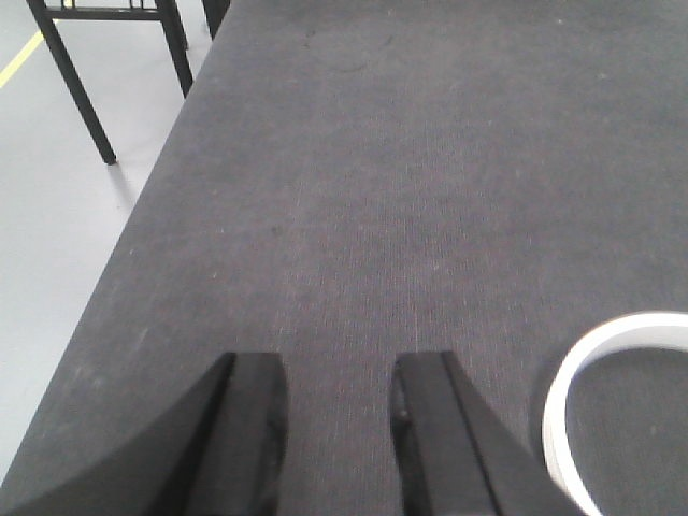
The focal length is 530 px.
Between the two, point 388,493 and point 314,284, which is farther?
point 314,284

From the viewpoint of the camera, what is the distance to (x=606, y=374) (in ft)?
1.015

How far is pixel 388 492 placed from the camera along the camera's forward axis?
0.269m

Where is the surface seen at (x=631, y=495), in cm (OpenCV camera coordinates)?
(14.9, 12.9, 26.5)

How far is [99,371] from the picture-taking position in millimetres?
334

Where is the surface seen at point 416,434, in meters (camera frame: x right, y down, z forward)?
(0.013, 0.031, 0.082)

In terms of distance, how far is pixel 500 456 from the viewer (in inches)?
3.01

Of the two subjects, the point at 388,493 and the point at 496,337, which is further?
the point at 496,337

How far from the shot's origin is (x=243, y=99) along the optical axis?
1.812ft

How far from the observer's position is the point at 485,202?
16.53 inches

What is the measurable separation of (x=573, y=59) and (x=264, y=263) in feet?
1.335

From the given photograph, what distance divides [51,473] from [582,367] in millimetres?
302

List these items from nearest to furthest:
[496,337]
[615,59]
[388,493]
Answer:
[388,493] < [496,337] < [615,59]

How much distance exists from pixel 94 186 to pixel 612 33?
4.738 ft

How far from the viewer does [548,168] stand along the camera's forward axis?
1.455 ft

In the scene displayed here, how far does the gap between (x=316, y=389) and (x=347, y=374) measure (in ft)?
0.069

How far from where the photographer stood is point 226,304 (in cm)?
36.4

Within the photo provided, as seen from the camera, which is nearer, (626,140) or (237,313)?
(237,313)

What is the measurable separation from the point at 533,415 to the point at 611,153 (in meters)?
0.265

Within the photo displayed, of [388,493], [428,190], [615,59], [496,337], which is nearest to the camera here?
[388,493]

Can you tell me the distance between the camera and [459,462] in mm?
75

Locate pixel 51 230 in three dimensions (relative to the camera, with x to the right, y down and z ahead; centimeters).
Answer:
(-78.5, -1.2, 149.2)

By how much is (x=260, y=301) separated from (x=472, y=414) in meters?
0.287
